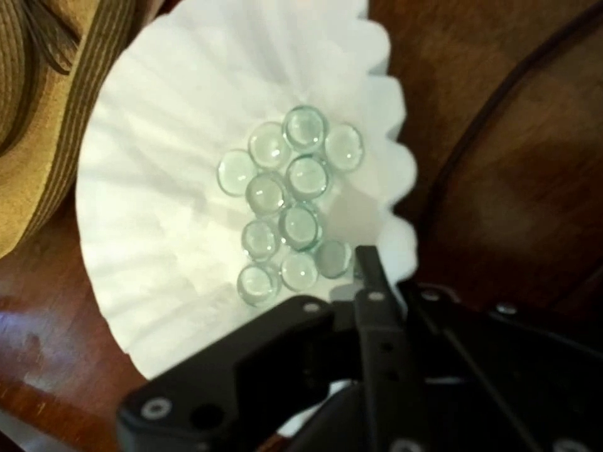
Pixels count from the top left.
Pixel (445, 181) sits 0.17 meters from the camera.
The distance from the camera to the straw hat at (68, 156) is 0.21 meters.
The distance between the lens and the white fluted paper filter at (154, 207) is 0.20 meters.
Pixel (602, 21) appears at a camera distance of 0.14 meters.
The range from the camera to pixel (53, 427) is 0.31 meters.
